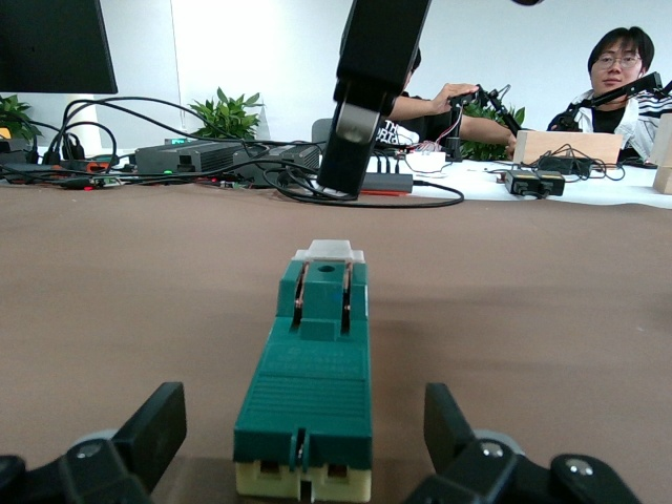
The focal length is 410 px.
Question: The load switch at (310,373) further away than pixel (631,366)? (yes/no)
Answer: No.

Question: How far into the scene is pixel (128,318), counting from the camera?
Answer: 24.8 centimetres.

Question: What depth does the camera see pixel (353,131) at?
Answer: 21.8 centimetres.

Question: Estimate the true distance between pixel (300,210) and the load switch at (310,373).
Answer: 38.8 centimetres.

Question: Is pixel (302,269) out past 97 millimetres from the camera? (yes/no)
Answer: Yes.

